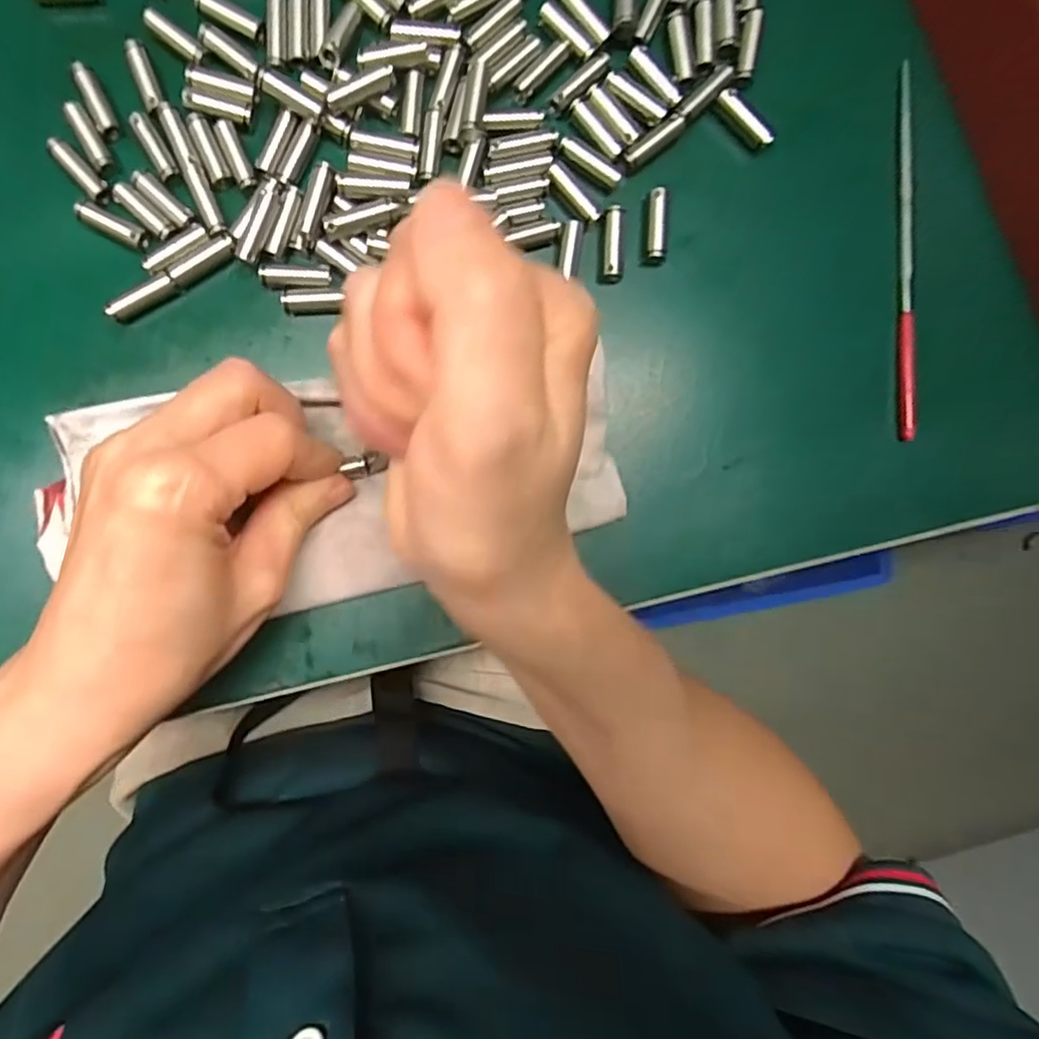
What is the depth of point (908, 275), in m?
0.230
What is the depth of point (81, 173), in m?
0.222
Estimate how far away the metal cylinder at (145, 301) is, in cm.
22.5
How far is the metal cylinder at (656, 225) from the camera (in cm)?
22.9
